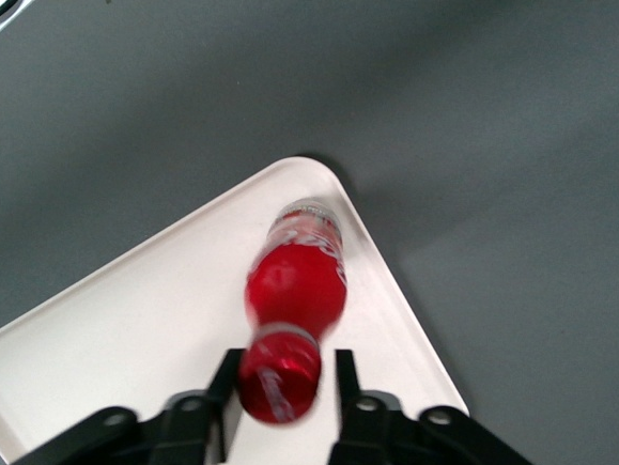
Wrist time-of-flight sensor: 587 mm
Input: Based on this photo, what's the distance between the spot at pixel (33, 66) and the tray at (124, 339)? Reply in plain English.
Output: The direct distance between the spot at pixel (33, 66) and the tray at (124, 339) works out to 21.3 cm.
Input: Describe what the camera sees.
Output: A small bottle with a red cap and red label is over a cream-white tray with rounded corners. The tray rests on a plain grey surface, and a black gripper reaches in from the bottom edge with a finger on either side of the bottle's cap.
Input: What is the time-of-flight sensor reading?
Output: The time-of-flight sensor reads 587 mm.
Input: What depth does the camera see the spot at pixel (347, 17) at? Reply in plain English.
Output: The spot at pixel (347, 17) is at a depth of 27.2 cm.
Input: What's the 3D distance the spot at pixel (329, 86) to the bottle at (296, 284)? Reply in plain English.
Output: The 3D distance between the spot at pixel (329, 86) and the bottle at (296, 284) comes to 16.2 cm.
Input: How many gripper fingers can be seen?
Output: Two gripper fingers can be seen.
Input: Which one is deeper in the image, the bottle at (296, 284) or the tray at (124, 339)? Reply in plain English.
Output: Out of the tray at (124, 339) and the bottle at (296, 284), the one further from the camera is the tray.
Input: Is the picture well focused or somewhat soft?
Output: Somewhat soft and slightly grainy.
